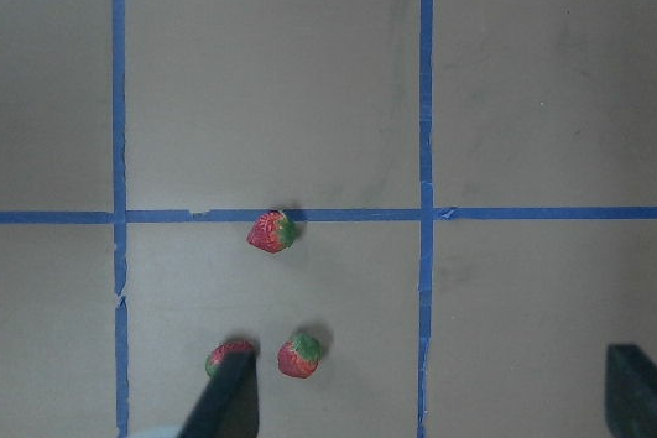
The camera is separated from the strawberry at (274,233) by 0.436 metres.
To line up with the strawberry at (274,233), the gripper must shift left.
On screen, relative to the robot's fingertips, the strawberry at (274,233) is higher.
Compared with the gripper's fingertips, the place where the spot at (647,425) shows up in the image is lower.
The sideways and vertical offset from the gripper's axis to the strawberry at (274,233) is 0.099 metres to the left and 0.031 metres down.
